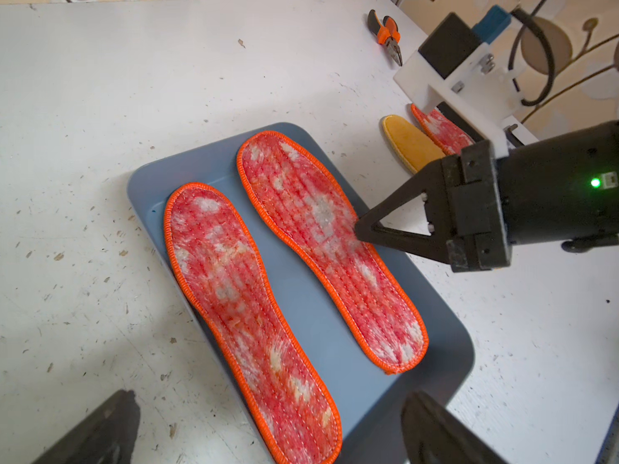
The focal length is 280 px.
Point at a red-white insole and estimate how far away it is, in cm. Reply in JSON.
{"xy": [302, 204], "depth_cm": 27.2}
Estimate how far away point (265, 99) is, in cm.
35.9
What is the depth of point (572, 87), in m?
0.494
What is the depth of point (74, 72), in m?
0.301
